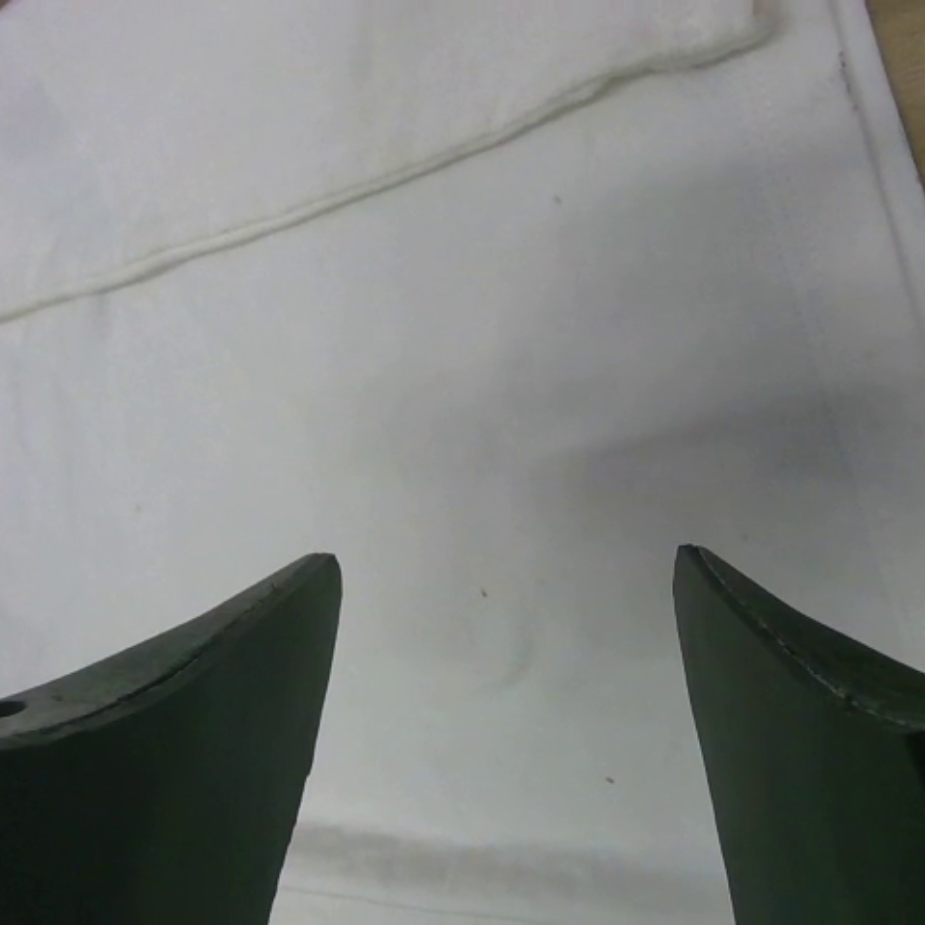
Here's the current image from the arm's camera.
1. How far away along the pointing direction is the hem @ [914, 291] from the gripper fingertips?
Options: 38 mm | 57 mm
38 mm
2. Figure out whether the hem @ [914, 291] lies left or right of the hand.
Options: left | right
right
